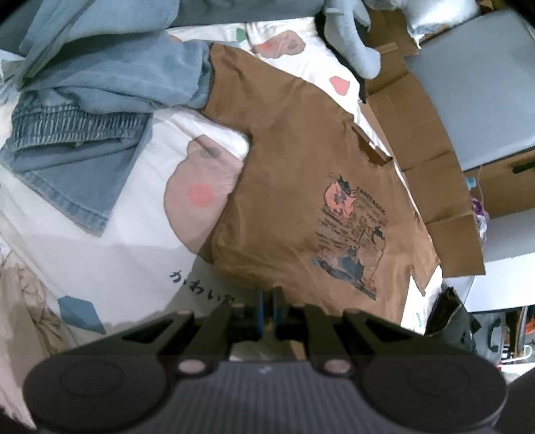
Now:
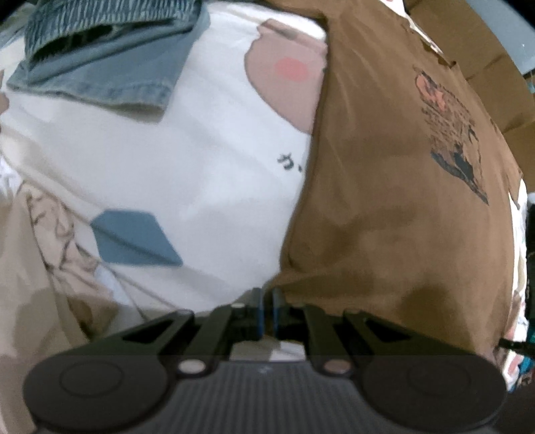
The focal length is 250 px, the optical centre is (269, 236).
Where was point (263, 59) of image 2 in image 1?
[181, 184]
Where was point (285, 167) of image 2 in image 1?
[174, 281]
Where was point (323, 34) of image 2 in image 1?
[245, 151]
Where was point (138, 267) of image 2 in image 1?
[83, 330]
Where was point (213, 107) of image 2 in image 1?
[135, 231]
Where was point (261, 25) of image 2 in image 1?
[194, 140]
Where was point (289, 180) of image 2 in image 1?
[175, 291]
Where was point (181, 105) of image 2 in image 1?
[114, 227]
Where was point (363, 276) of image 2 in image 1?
hidden
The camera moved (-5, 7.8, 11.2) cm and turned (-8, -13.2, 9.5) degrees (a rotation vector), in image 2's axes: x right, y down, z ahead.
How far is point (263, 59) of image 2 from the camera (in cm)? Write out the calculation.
Same point in image 1: (181, 184)
Lens distortion: too large to triangulate
Depth ~ 20.1 cm
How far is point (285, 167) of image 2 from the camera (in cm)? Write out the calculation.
Same point in image 1: (174, 281)
Lens distortion: too large to triangulate
Depth ~ 18.5 cm
